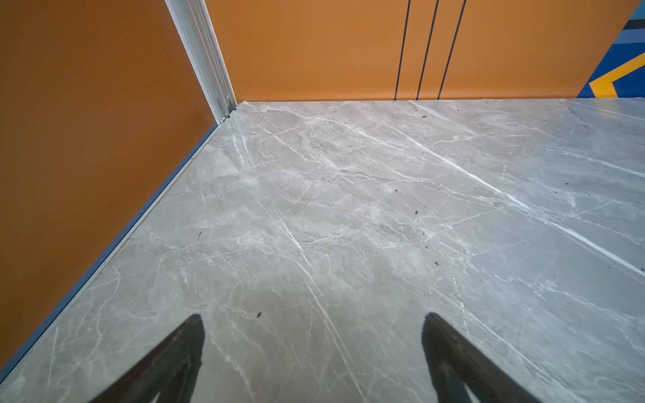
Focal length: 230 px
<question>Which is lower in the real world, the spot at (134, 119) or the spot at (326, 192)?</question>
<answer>The spot at (326, 192)</answer>
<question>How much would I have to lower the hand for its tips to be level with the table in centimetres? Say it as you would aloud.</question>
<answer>Eight centimetres</answer>
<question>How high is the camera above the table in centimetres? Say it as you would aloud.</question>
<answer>Eighteen centimetres</answer>
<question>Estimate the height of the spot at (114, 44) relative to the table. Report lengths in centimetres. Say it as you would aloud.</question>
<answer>Thirteen centimetres</answer>
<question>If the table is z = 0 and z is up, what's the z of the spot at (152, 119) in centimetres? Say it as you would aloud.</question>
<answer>Four centimetres</answer>
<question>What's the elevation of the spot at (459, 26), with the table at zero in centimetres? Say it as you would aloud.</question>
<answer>Eight centimetres</answer>
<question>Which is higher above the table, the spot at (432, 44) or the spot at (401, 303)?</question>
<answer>The spot at (432, 44)</answer>
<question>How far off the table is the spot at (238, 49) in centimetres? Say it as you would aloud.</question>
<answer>Seven centimetres</answer>
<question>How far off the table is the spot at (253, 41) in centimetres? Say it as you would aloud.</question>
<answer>Eight centimetres</answer>
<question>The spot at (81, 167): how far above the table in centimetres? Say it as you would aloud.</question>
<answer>Four centimetres</answer>
